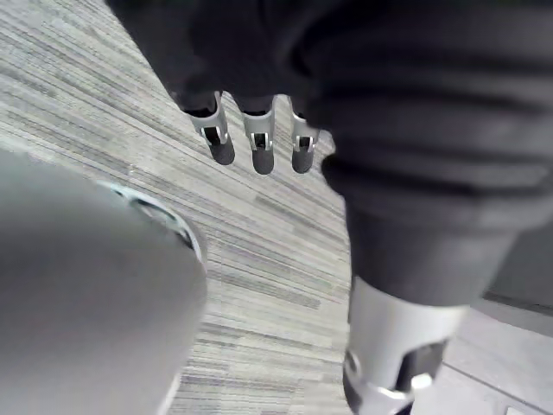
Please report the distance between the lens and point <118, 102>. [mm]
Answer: 508 mm
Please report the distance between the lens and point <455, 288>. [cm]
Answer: 6.0 cm
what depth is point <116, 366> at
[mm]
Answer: 87 mm
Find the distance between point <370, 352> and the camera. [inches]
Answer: 2.9 in
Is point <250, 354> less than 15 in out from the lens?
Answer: No
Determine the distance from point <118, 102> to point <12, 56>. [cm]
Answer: 16.4 cm
